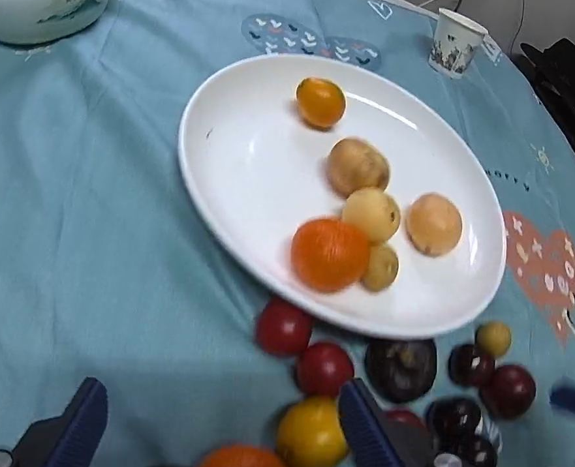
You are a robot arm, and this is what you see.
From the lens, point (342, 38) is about 17.7 in away.
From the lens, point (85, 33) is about 12.8 in away.
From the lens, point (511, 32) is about 44.1 in away.
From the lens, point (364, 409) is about 3.9 in away.
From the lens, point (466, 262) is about 11.2 in away.
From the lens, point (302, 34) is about 16.8 in away.
